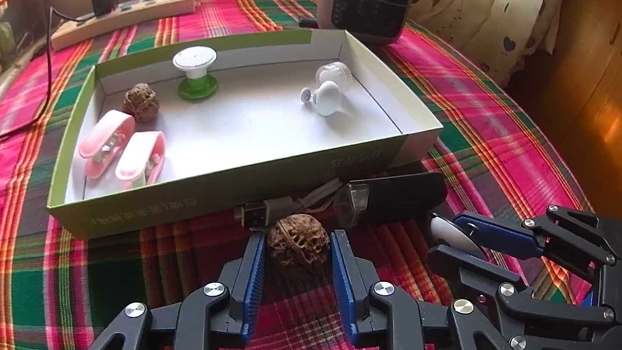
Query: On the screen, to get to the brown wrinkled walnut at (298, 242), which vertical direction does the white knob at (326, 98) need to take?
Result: down
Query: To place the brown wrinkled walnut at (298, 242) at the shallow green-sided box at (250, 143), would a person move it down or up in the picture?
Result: up
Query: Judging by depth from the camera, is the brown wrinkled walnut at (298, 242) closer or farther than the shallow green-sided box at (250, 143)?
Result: closer
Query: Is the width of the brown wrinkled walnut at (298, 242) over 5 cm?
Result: No
